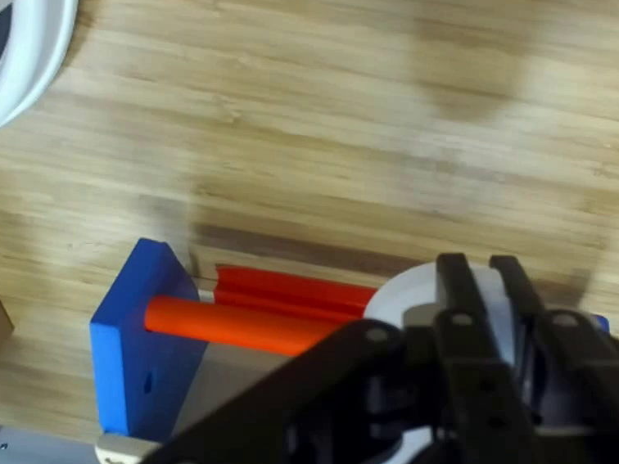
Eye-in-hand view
**Question:** how far is it point 445,224 to point 509,439
[cm] Return JSON.
**Answer:** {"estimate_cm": 25.1}

**Question:** how far away is point 47,175 from point 70,194
[cm] Return JSON.
**Answer:** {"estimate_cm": 1.7}

**Question:** If I drew a straight line from point 115,329 to point 73,345, how long would it be? [cm] Return JSON.
**Answer:** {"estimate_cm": 25.2}

**Question:** Do you think point 509,439 or point 73,345 is closer to the camera? Return JSON.
**Answer:** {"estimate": "point 509,439"}

**Question:** Tell me the distance from the viewpoint to point 47,175. [cm] Return JSON.
**Answer:** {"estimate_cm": 37.3}

**Question:** 50cm — is point 115,329 closer than that to the camera? Return JSON.
**Answer:** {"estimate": true}

**Question:** Is point 445,224 nearer to the point the photo was taken from than point 70,194? Return JSON.
**Answer:** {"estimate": true}

**Question:** Please report the distance between the lens and point 319,43. [cm] Return JSON.
**Answer:** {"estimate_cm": 26.6}

